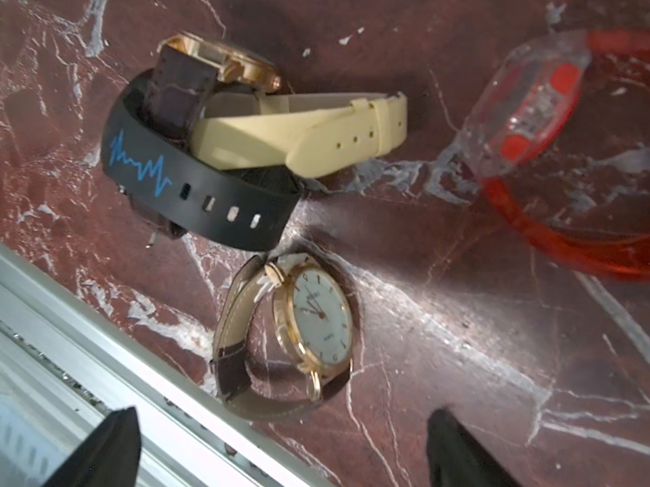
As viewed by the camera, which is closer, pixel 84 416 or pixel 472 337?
pixel 472 337

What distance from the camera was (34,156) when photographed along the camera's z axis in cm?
19.6

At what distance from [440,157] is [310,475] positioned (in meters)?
0.150

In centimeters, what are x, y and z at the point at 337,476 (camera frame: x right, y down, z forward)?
(0.4, 10.0, 19.6)

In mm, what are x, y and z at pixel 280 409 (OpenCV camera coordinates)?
(-20, 63, 169)

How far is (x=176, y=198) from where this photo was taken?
11.1 centimetres

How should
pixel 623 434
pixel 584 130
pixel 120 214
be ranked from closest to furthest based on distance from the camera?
pixel 584 130 → pixel 623 434 → pixel 120 214

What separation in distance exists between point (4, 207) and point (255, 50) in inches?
7.07

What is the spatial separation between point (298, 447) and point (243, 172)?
0.435 ft

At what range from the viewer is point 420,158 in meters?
0.150

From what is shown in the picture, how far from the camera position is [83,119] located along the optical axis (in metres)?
0.182

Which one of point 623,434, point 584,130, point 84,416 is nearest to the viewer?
point 584,130

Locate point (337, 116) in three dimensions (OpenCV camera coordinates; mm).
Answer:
(3, -37, 119)

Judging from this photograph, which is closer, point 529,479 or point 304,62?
point 304,62

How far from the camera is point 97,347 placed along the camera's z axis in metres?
0.218

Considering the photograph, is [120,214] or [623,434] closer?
[623,434]

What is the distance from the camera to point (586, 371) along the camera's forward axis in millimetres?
157

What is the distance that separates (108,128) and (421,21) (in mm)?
112

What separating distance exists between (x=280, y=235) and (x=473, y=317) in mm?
82

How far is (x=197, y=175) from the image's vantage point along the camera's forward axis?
10.8cm

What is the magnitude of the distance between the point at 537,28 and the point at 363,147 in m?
0.069

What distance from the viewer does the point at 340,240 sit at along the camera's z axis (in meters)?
0.166

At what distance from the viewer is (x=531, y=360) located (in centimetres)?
16.0
